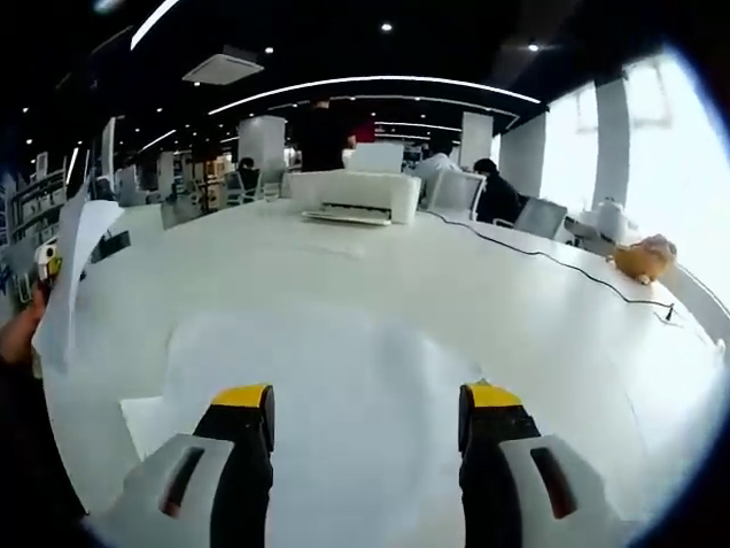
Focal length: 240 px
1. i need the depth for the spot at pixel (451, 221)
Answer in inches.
It's about 33.1 in away.
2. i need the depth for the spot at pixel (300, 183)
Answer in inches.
It's about 29.3 in away.
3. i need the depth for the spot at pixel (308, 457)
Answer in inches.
It's about 5.0 in away.
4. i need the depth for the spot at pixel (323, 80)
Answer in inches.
It's about 127.3 in away.
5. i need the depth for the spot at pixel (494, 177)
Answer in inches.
It's about 78.4 in away.
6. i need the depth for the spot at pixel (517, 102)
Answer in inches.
It's about 124.3 in away.
